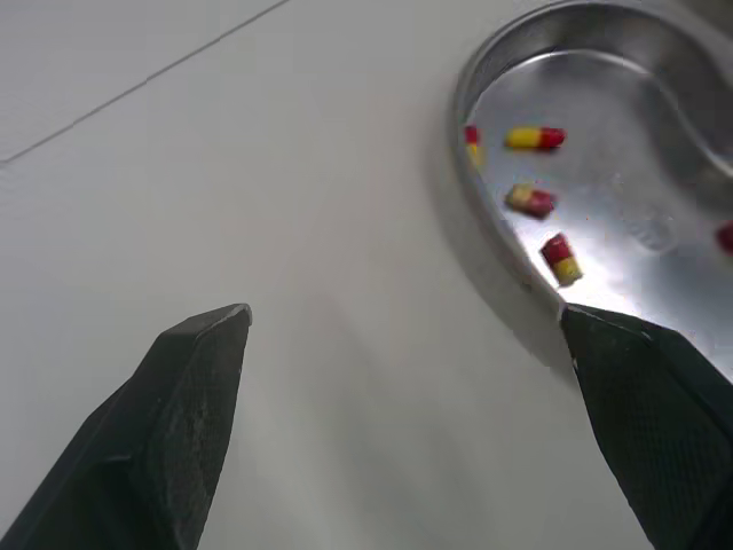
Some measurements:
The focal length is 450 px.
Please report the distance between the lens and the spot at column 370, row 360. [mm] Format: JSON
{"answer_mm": 163}
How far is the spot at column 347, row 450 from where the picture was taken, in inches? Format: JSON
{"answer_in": 6.0}
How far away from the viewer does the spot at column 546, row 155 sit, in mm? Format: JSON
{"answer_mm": 185}
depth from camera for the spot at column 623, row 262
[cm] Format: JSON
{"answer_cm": 16.8}
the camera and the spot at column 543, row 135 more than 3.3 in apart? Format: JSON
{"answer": true}
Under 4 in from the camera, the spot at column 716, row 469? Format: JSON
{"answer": true}
